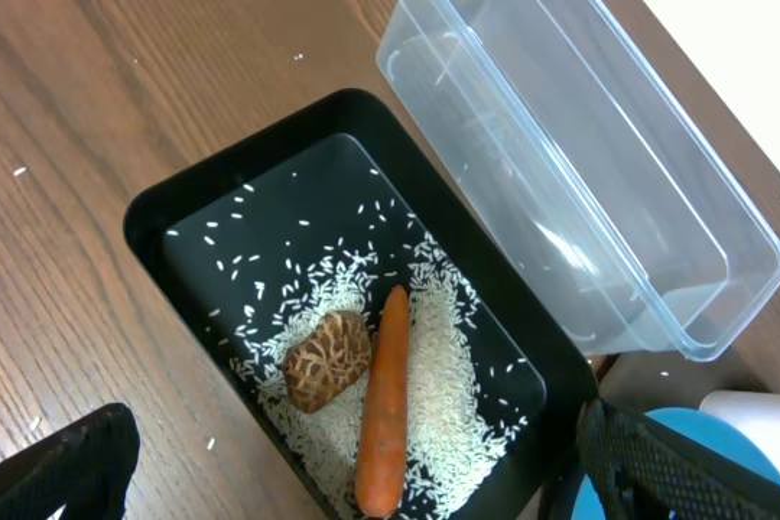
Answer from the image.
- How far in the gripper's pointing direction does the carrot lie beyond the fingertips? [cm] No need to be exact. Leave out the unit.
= 13
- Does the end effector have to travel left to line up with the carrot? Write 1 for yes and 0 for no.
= 0
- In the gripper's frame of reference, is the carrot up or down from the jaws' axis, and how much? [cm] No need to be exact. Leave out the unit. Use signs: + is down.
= +13
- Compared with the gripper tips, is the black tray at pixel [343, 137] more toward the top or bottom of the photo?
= top
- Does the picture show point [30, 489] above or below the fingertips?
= below
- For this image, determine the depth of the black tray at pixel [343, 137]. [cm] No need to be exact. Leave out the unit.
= 35
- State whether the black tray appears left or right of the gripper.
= left
